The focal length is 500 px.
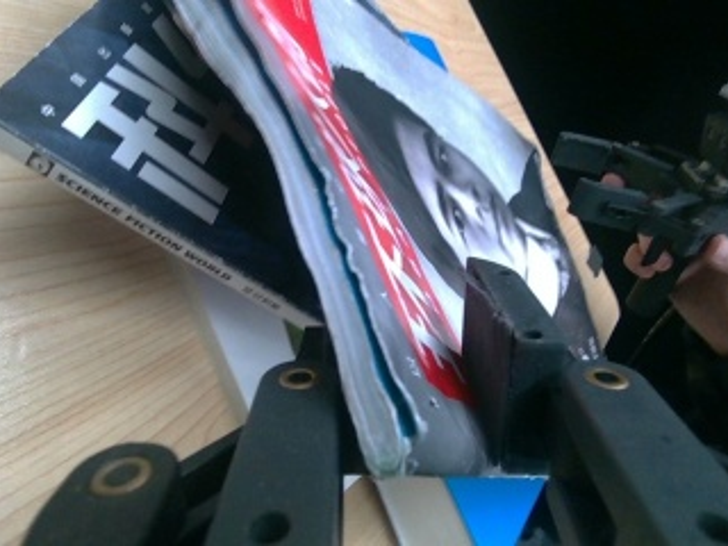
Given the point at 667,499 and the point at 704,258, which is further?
the point at 704,258

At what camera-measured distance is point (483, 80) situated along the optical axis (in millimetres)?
488

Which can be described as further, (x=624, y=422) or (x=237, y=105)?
(x=237, y=105)

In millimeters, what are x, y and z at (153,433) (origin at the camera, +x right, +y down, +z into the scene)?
(-66, 50, 155)

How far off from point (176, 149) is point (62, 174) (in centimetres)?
3.0

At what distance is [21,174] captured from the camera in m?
0.154

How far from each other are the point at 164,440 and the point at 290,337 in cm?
5.6

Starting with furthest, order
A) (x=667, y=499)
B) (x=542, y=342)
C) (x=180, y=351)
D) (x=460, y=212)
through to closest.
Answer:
1. (x=460, y=212)
2. (x=180, y=351)
3. (x=542, y=342)
4. (x=667, y=499)

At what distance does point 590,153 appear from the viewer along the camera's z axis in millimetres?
373

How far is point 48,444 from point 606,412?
0.460 ft

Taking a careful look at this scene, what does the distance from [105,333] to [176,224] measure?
2.18 inches

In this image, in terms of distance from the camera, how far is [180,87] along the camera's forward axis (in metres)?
0.143

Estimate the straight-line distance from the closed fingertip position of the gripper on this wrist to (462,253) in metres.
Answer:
0.102

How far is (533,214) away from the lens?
0.283 metres

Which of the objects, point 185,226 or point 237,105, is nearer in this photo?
point 185,226

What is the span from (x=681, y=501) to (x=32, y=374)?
0.153 meters

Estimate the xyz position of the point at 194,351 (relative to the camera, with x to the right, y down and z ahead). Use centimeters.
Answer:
(-5.9, 2.8, 17.4)

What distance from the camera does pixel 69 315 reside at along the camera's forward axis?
150 millimetres

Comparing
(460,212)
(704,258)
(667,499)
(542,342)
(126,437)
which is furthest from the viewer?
(704,258)

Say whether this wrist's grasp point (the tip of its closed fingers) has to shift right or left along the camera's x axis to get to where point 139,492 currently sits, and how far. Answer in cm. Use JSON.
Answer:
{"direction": "left", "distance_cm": 3.6}

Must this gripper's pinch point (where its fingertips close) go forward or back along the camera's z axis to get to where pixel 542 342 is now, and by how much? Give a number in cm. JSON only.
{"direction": "back", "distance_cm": 3.9}

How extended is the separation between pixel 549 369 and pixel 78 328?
0.451 ft

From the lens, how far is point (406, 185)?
0.196 m

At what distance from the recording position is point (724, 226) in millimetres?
298

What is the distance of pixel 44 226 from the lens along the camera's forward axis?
0.504 ft

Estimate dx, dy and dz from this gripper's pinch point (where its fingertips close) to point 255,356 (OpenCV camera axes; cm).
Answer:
(-5.0, 2.2, 6.5)

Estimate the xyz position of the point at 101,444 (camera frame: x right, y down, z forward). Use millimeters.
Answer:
(-76, 50, 144)
